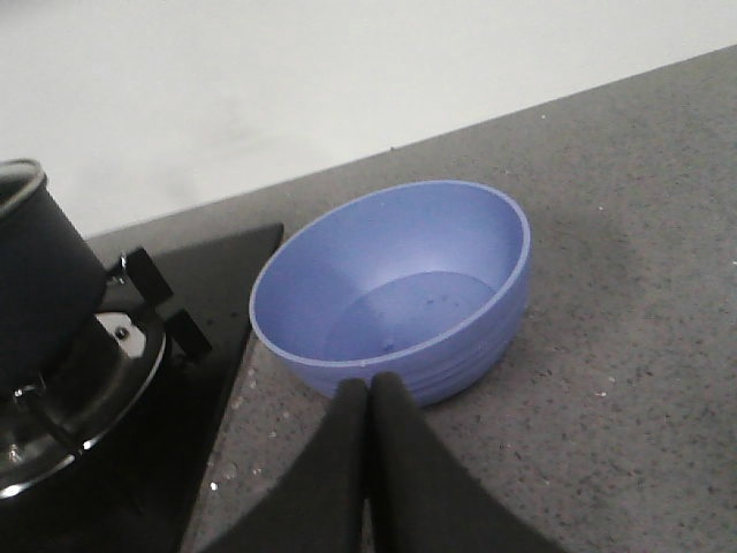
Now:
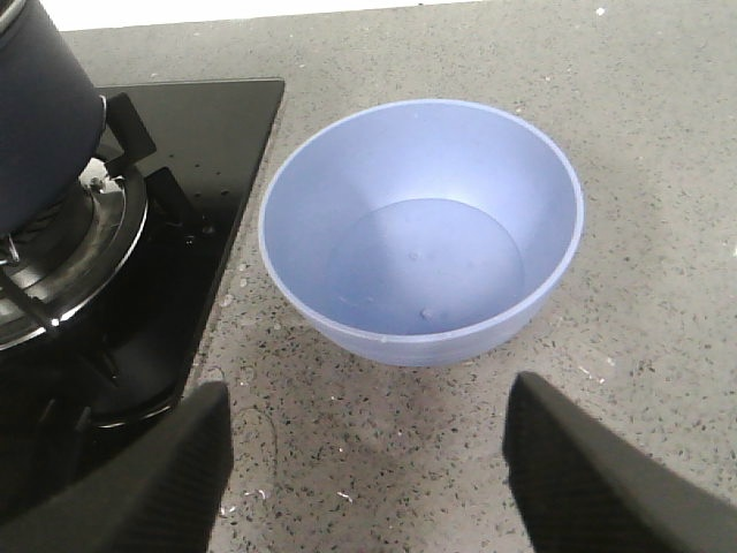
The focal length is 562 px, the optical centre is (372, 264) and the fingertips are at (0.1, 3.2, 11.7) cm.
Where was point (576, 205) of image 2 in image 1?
[522, 228]
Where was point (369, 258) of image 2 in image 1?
[360, 332]
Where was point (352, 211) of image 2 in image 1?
[342, 297]
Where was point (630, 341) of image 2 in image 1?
[623, 354]
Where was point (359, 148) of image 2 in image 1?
[339, 240]
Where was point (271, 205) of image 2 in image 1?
[261, 294]
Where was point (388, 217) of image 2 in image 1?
[376, 297]
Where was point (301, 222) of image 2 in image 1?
[293, 311]
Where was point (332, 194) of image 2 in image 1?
[320, 283]
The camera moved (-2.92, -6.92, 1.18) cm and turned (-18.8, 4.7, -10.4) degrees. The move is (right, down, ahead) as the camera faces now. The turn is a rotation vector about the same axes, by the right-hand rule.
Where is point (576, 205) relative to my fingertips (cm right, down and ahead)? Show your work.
Same point in image 1: (522, 228)
Lens distortion: small
Without the rotation = (522, 228) rotated by (18.8, -4.7, 10.4) degrees = (504, 61)
Shift in y = 61 - 205 = -144 px
Pixels from centre = 61 - 264 = -203 px
Depth = (focal length * move down - pixels from centre * move ahead) / shift = (562 * (-6.92) - (-203) * 1.18) / (-144) = (-3889.04 - (-239.54)) / (-144) = -3649.5 / (-144) = 25.3 cm
Right of the camera = (x - centre x) * depth / focal length = (576 - 372) * 25.3 / 562 = 9.2 cm
Down from the camera = (y - centre y) * depth / focal length = (205 - 264) * 25.3 / 562 = -2.7 cm
Offset = (right, down, depth) - fingertips = (9.2, -2.7, 25.3) - (0.1, 3.2, 11.7) = (9.1, -5.9, 13.6) cm
Would the fingertips close on that exact spot? no
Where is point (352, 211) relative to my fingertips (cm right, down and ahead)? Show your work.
Same point in image 1: (342, 297)
Lens distortion: small
Without the rotation = (342, 297) rotated by (18.8, -4.7, 10.4) degrees = (305, 98)
Shift in y = 98 - 211 = -113 px
Pixels from centre = 98 - 264 = -166 px
Depth = (focal length * move down - pixels from centre * move ahead) / shift = (562 * (-6.92) - (-166) * 1.18) / (-113) = (-3889.04 - (-195.88)) / (-113) = -3693.16 / (-113) = 32.7 cm
Right of the camera = (x - centre x) * depth / focal length = (352 - 372) * 32.7 / 562 = -1.2 cm
Down from the camera = (y - centre y) * depth / focal length = (211 - 264) * 32.7 / 562 = -3.1 cm
Offset = (right, down, depth) - fingertips = (-1.2, -3.1, 32.7) - (0.1, 3.2, 11.7) = (-1.3, -6.3, 21.0) cm
Would the fingertips close on that exact spot? no
